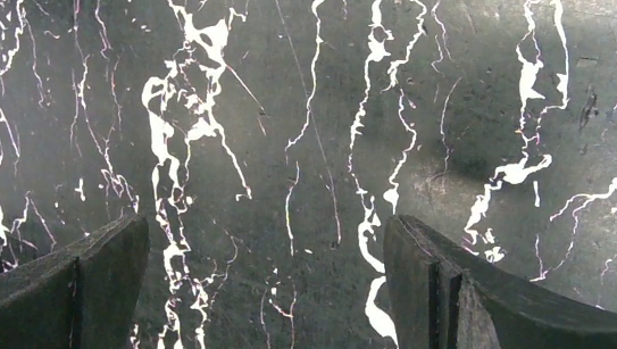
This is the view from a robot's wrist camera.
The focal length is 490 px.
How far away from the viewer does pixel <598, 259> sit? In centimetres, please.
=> roughly 21.0 centimetres
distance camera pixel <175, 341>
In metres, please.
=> roughly 0.329 metres
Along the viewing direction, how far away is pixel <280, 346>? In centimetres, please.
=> roughly 29.3 centimetres
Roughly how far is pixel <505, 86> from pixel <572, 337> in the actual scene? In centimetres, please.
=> roughly 17.0 centimetres
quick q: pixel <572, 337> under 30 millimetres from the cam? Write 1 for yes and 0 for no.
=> 0
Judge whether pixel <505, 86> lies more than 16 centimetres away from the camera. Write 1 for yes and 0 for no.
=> 1
